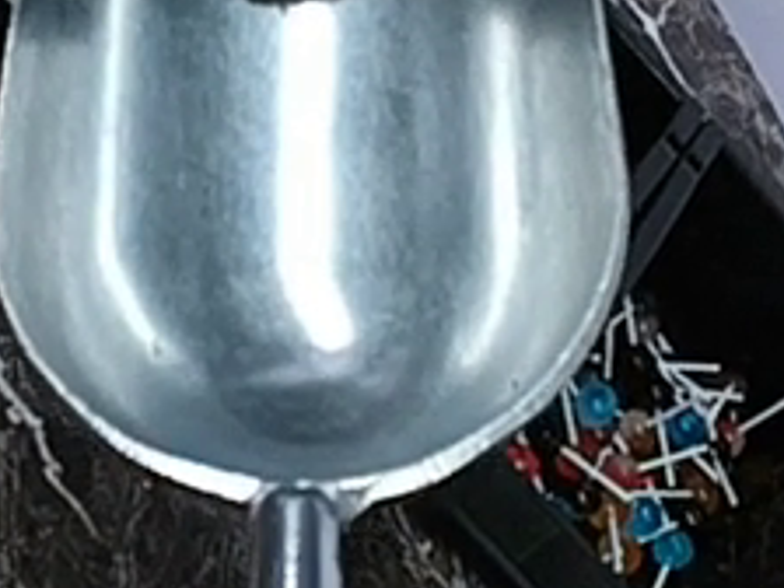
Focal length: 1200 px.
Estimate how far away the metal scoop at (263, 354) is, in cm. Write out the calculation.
Real span ~ 6.0 cm
Edges: (50, 380), (603, 315)
Apparent span = sqrt((603 - 50)**2 + (380 - 315)**2) = 557 px
Distance from the camera = focal length * real span / apparent span = 1200 * 6.0 / 557 = 12.9 cm
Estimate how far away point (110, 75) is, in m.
0.147
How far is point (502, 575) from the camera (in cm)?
31.7
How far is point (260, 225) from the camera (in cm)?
14.4
